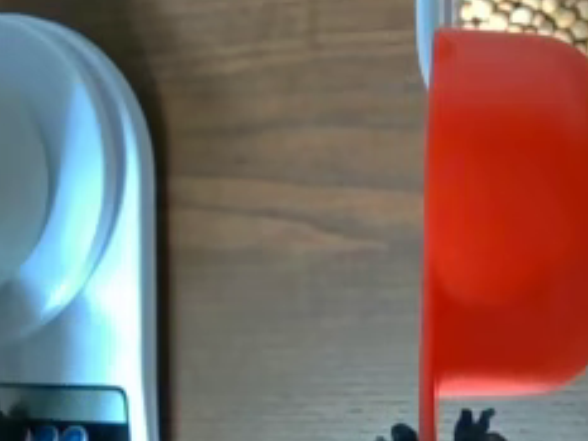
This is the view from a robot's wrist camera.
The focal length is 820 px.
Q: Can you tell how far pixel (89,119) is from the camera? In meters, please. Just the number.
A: 0.342
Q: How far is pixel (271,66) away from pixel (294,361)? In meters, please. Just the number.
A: 0.124
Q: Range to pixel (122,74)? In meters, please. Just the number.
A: 0.382
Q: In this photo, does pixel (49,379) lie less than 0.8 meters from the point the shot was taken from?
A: yes
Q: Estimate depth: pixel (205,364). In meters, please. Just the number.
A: 0.358
